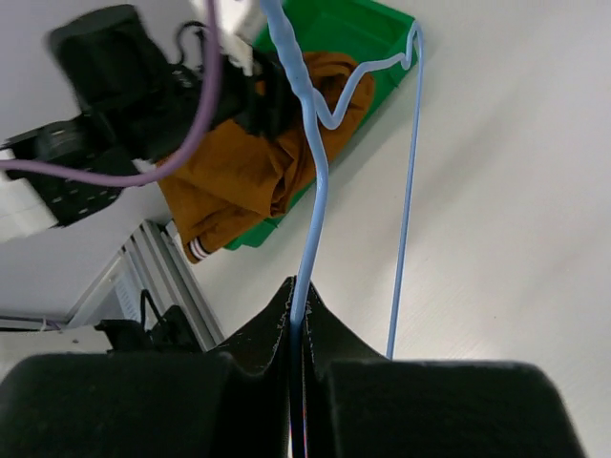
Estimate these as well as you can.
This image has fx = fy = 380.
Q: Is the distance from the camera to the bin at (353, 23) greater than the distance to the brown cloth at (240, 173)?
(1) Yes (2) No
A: 1
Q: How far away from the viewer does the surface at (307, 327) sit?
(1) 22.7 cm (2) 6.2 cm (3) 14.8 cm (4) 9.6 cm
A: 4
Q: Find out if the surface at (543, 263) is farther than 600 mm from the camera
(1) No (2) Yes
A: 1
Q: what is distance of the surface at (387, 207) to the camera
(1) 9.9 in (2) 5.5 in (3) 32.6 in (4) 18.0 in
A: 4
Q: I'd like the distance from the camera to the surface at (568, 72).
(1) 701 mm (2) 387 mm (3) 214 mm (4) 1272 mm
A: 2
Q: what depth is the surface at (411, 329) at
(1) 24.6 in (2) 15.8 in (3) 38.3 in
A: 2
